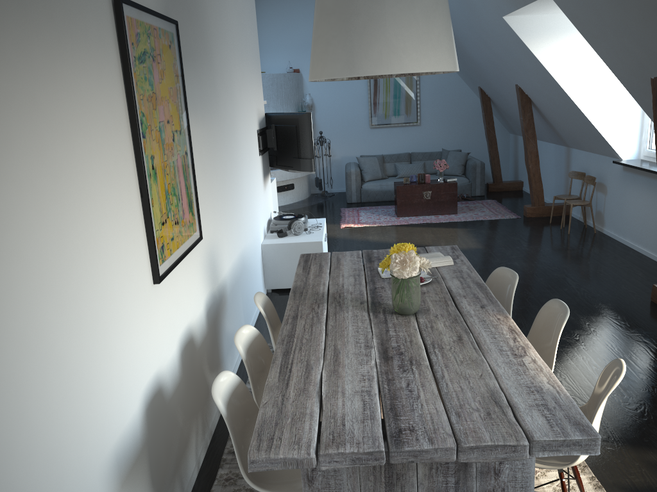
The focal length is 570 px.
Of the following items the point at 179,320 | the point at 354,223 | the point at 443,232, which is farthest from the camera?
the point at 354,223

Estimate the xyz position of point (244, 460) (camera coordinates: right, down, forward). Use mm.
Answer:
(-341, 868, 2300)

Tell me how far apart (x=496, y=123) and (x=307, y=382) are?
9705mm

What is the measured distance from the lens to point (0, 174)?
56.8 inches

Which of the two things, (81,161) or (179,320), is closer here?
(81,161)

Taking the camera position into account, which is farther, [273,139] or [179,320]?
[273,139]

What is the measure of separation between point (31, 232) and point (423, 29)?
167 cm

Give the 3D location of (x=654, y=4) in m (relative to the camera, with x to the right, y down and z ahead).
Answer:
(2.07, -1.54, 3.61)

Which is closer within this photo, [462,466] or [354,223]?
[462,466]

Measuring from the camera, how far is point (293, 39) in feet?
34.8

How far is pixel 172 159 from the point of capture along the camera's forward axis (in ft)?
9.13

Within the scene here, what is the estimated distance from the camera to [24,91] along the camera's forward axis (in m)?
1.57

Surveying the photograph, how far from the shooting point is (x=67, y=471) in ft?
5.54

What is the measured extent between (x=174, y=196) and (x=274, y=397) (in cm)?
117

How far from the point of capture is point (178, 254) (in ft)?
9.24

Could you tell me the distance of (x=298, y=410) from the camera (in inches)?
81.3

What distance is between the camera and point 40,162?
163 cm

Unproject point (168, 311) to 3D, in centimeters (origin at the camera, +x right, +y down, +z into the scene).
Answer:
(-76, 31, 269)

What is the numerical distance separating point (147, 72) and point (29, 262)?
48.6 inches

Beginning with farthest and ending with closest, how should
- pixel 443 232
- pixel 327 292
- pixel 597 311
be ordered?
pixel 443 232 → pixel 597 311 → pixel 327 292

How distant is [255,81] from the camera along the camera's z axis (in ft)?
18.9

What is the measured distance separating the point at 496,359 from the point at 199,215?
1.80 meters

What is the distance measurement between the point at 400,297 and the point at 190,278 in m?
1.14
